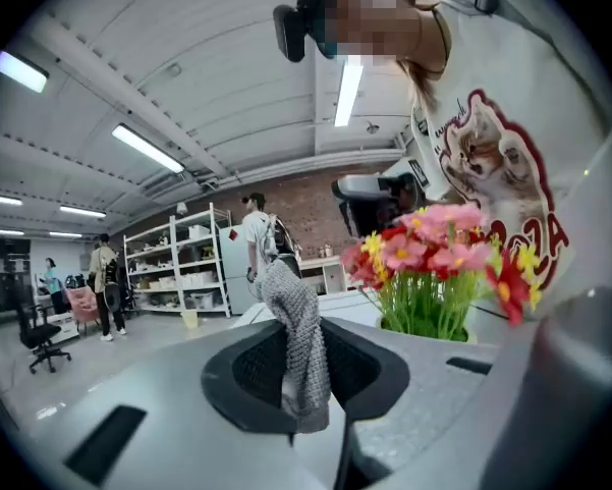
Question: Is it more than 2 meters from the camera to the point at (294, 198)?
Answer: yes

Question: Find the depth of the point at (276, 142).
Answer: 2.46 meters or so.

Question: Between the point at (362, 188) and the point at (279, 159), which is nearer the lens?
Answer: That would be the point at (362, 188).

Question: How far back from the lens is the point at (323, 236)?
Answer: That's 3.05 meters.

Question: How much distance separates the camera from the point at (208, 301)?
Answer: I'd say 2.40 meters.

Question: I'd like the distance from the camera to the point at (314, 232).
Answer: 3.06 meters, roughly.

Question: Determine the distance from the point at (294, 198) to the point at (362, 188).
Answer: Best guess: 3.02 meters.

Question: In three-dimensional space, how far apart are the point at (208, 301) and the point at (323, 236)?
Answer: My estimate is 2.49 meters.

